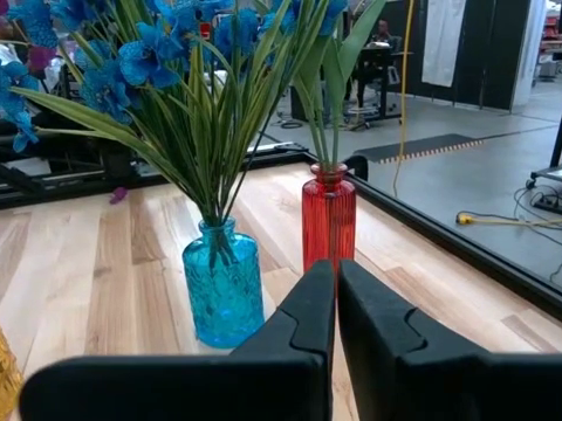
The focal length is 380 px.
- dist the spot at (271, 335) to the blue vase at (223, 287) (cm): 25.7
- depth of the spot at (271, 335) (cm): 6.4
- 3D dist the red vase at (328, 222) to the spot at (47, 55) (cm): 24.9
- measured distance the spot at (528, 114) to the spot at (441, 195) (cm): 302.3
